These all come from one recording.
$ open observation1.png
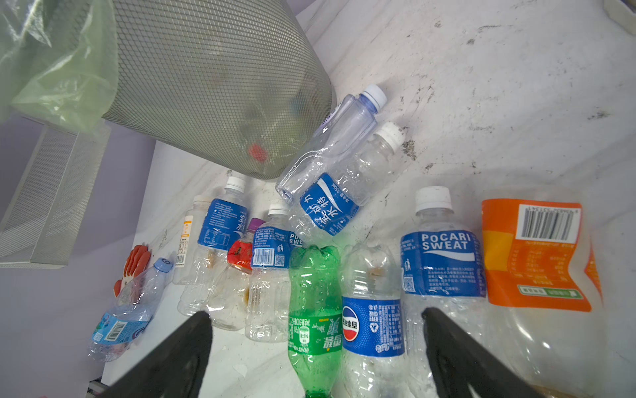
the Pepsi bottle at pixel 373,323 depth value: 19.3 centimetres
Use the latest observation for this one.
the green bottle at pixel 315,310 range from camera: 22.7 centimetres
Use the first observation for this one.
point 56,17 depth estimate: 12.9 centimetres
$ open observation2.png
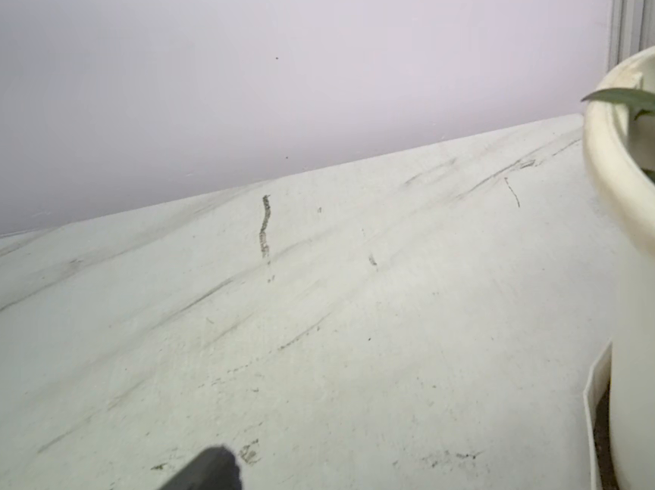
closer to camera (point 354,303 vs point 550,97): Point 354,303
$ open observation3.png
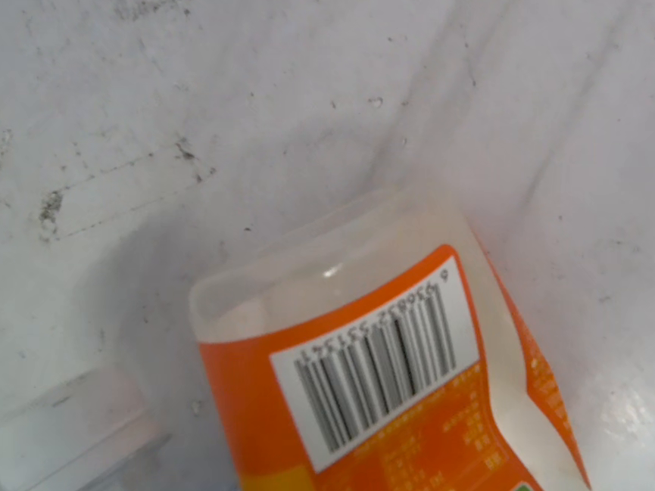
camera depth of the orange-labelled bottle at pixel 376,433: 9.8 centimetres
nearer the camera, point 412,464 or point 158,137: Point 412,464
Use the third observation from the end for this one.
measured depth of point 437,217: 20.3 centimetres
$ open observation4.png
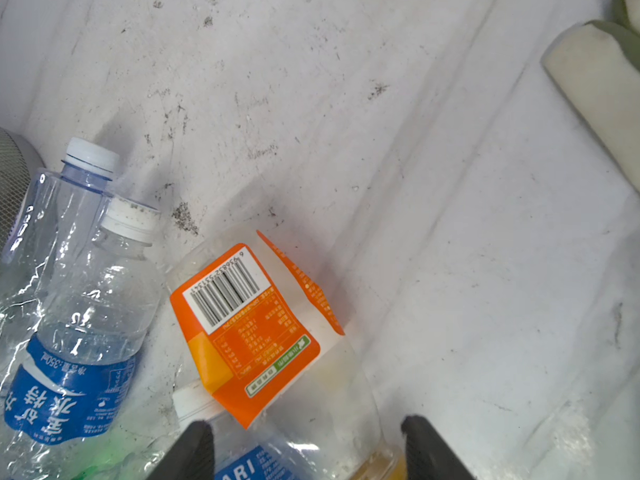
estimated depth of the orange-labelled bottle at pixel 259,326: 17.6 centimetres
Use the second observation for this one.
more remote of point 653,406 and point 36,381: Point 36,381
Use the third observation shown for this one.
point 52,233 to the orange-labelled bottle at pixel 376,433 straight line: 11.6 centimetres
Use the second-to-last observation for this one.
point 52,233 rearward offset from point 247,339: 7.4 centimetres
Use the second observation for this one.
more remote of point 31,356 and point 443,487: Point 31,356
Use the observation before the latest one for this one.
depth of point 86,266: 16.4 centimetres
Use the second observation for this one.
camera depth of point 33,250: 41.7 centimetres
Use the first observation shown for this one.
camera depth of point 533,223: 15.7 centimetres
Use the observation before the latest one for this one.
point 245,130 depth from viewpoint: 15.4 centimetres
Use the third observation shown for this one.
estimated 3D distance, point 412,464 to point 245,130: 9.7 centimetres
